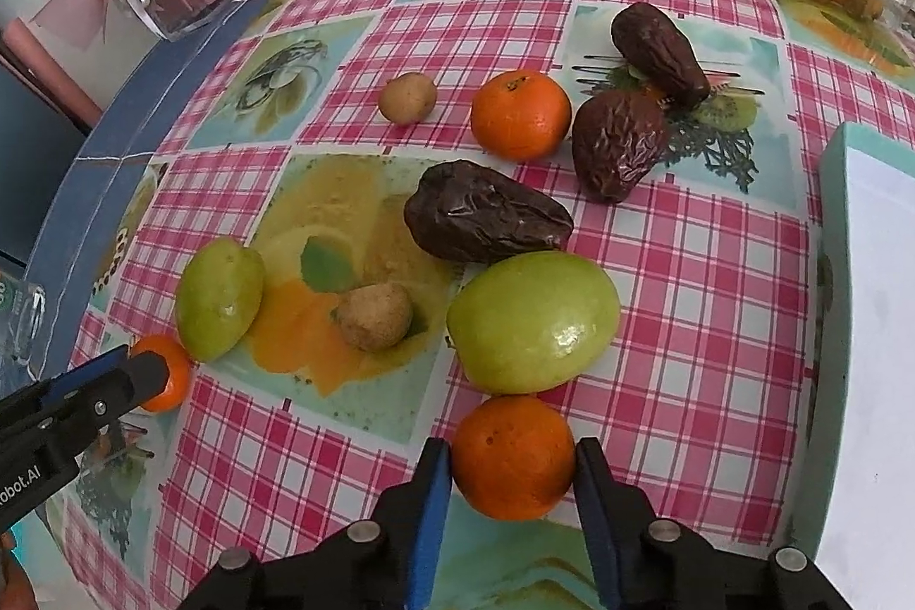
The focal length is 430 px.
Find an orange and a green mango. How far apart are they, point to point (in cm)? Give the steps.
Orange: pixel (511, 451), depth: about 10.7 cm
Green mango: pixel (531, 321), depth: about 11.1 cm
Gap in the image plane: about 3.3 cm
Depth gap = 11.1 - 10.7 = 0.4 cm
Straight-line distance = sqrt(gap in the image plane^2 + depth gap^2) = sqrt(3.3^2 + 0.4^2) = 3.3 cm
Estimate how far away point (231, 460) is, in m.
0.15
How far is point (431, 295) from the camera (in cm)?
15.6
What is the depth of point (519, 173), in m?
0.17
